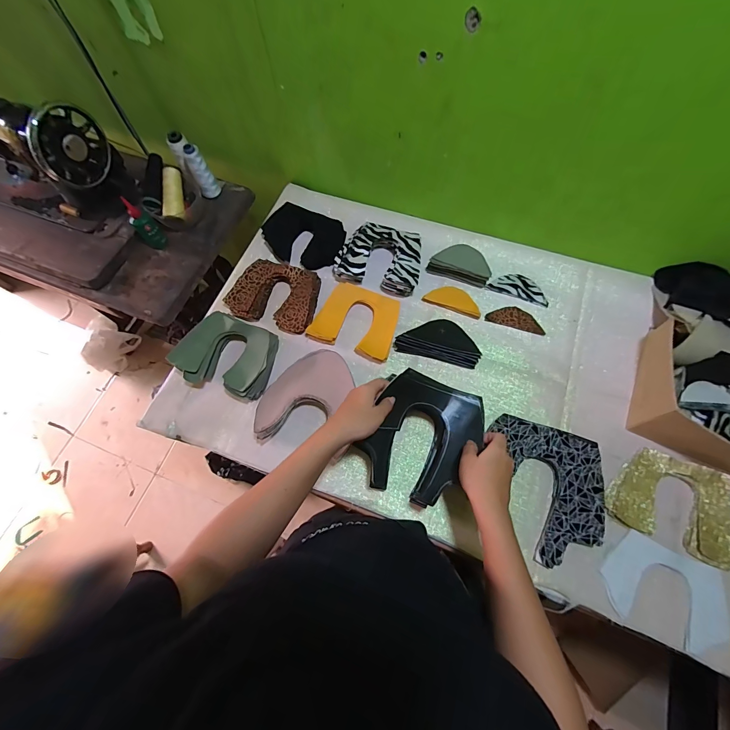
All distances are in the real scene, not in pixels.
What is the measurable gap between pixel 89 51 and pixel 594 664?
1954 mm

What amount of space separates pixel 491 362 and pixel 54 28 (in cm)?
124.0

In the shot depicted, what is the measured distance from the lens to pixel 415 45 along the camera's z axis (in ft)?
1.60

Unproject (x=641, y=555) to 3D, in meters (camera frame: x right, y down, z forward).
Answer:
(0.403, 0.278, 0.495)

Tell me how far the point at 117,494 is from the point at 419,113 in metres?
1.61

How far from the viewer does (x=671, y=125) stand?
0.47 m

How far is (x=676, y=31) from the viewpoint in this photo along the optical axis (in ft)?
1.30

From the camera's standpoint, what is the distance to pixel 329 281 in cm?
71.6

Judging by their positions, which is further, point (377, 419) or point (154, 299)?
point (154, 299)

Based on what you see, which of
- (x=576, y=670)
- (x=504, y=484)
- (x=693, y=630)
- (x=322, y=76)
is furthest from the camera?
(x=576, y=670)

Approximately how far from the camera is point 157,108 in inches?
30.76

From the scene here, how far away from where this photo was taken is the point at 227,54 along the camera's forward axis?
2.029ft

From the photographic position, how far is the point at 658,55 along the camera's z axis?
420 mm

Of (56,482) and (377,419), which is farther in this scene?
(56,482)

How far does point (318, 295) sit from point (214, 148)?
47.9cm

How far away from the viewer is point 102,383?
146.2 centimetres

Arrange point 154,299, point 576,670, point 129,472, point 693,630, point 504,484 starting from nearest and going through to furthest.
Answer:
point 504,484 → point 693,630 → point 154,299 → point 576,670 → point 129,472

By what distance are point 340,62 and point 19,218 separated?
0.82 m

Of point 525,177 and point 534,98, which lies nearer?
point 534,98

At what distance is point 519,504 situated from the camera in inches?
21.11

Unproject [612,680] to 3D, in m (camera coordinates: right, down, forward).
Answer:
(0.701, 0.895, 0.963)

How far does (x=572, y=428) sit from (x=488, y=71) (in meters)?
0.56

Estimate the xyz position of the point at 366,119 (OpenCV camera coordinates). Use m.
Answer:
(0.002, -0.437, 0.606)
